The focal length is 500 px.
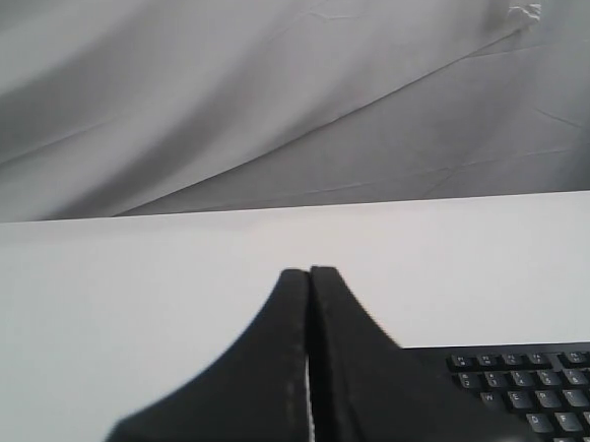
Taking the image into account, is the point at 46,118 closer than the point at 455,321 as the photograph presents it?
No

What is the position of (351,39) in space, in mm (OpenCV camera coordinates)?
(74, -236, 636)

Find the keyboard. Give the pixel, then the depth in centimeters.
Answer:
[550, 397], 23.9 centimeters

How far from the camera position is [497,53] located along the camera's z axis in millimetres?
645

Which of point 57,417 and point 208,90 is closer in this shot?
point 57,417

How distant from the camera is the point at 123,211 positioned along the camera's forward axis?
0.80m

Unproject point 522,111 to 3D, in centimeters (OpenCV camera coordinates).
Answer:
(31.7, -15.3, 68.8)

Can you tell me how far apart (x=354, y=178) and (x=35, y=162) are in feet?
1.57

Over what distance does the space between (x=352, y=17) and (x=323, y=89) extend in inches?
3.98

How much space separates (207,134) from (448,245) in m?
0.44

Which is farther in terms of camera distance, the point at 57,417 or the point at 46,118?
the point at 46,118

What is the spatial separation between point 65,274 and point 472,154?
0.55m

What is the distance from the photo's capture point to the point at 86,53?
671mm

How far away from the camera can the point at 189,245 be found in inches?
17.45

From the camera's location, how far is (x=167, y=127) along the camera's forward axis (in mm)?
724

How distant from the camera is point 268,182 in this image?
0.76 meters

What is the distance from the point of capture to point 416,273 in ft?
1.20

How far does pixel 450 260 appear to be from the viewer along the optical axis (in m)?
0.37
